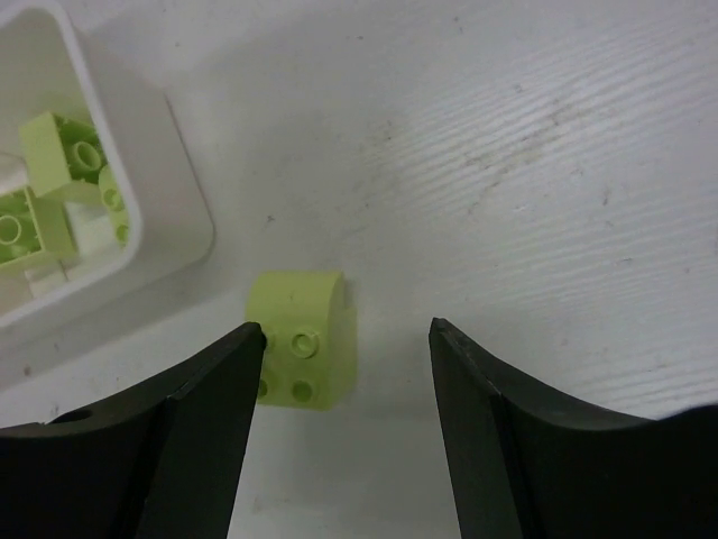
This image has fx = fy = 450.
Where does the yellow-green curved lego at 303,313 sit, left or right, with respect to the gripper?
Going by the photo, left.

